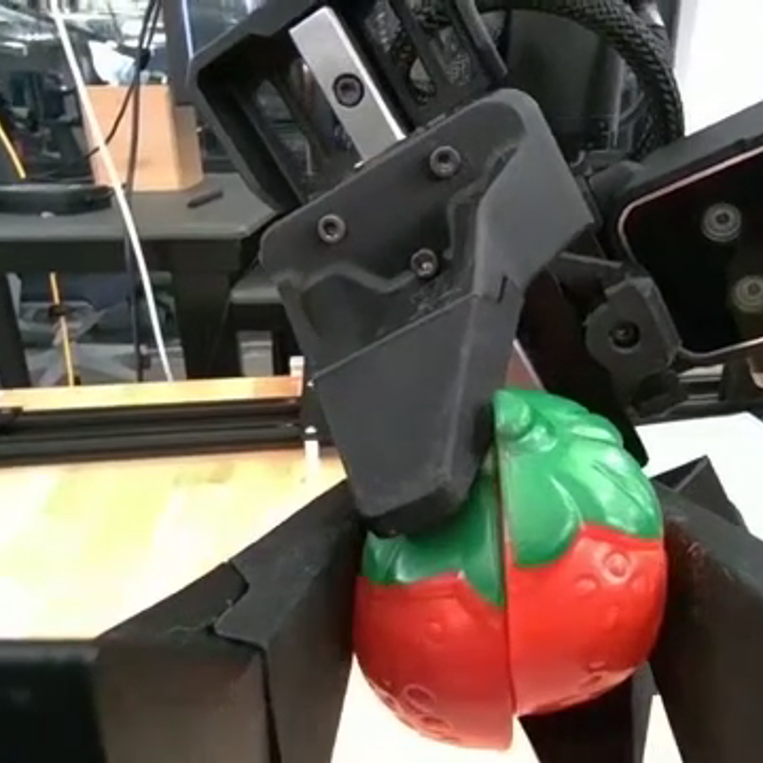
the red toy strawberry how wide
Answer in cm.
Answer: The red toy strawberry: about 2.8 centimeters.
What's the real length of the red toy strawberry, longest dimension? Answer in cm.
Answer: around 4.4 centimeters
